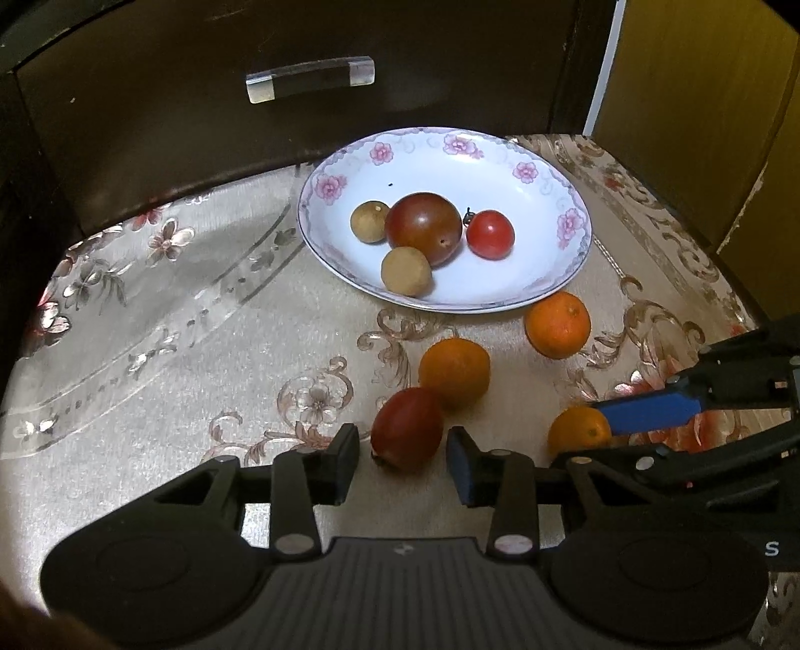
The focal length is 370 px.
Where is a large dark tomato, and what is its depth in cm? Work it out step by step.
Location: (424, 228)
Edge pixels: (390, 209), (459, 242)
Span in the image = sqrt((459 - 390)**2 + (242 - 209)**2) = 76 px
Physical span ~ 4.2 cm
Depth = focal length * physical span / span in the image = 370 * 4.2 / 76 = 20.4 cm
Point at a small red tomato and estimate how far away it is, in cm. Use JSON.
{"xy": [490, 233], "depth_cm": 20.3}
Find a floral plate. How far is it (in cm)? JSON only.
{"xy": [559, 264], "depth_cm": 19.5}
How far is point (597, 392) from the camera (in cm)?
18.0
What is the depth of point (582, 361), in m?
0.190
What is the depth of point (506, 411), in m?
0.176
